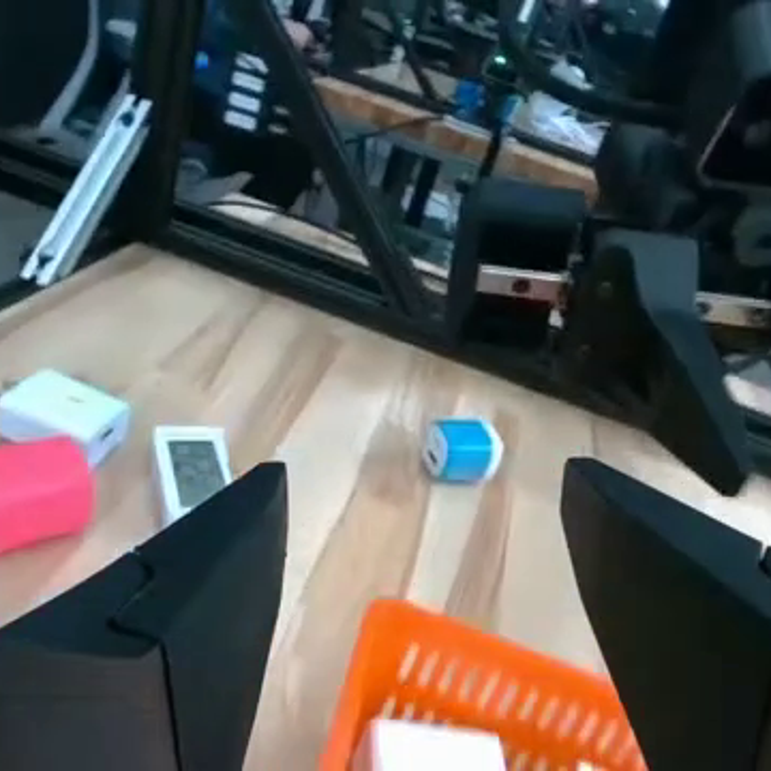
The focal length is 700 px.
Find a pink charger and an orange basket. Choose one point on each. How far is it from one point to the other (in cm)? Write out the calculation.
Pink charger: pixel (28, 478), depth ≈ 26.6 cm
Orange basket: pixel (437, 673), depth ≈ 23.6 cm
Gap across the image ≈ 16.6 cm
Depth gap = 26.6 - 23.6 = 3.0 cm
Total distance = sqrt(gap across the image^2 + depth gap^2) = sqrt(16.6^2 + 3.0^2) = 16.9 cm
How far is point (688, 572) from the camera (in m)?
0.07
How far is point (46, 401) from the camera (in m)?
0.32
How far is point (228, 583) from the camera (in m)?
0.08
